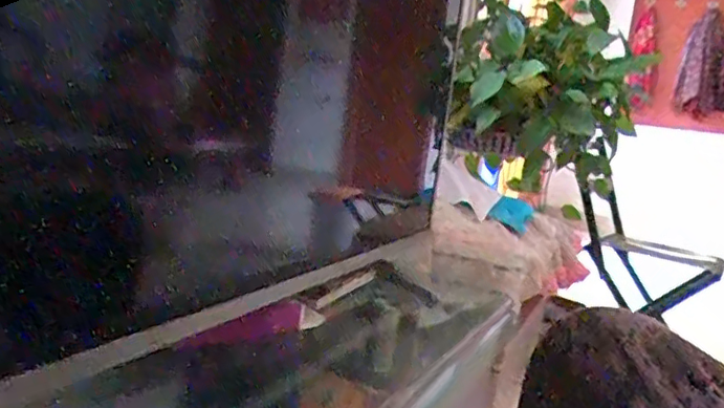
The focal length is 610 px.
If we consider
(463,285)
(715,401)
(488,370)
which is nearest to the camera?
(715,401)

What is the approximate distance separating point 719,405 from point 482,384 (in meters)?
0.652

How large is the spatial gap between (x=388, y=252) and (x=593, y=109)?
3.025ft

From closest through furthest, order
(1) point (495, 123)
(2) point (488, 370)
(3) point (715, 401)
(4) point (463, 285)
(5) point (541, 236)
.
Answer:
(3) point (715, 401) → (2) point (488, 370) → (4) point (463, 285) → (5) point (541, 236) → (1) point (495, 123)

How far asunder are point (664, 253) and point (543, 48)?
97.5cm

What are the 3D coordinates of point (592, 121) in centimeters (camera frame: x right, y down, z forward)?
(62.9, -22.6, 166.3)

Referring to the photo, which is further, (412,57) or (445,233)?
(412,57)

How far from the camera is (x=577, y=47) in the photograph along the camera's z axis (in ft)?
5.401

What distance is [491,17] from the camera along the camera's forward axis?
5.751 feet

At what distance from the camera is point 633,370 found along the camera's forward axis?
0.484 meters

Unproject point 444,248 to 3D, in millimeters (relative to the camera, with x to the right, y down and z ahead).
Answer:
(155, 82, 1138)

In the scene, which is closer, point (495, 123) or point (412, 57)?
point (412, 57)

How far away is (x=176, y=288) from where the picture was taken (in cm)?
48.6

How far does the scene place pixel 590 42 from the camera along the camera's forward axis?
5.479 feet

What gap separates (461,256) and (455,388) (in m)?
0.252

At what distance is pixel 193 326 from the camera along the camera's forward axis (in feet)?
1.774

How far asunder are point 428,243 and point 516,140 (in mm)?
626

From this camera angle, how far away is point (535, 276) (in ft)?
3.795

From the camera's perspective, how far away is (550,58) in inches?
63.07

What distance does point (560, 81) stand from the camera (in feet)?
5.262

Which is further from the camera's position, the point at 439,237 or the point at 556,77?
the point at 556,77

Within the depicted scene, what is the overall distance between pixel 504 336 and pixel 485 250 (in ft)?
0.618

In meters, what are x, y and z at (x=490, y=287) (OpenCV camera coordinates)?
(0.256, 0.167, 1.214)
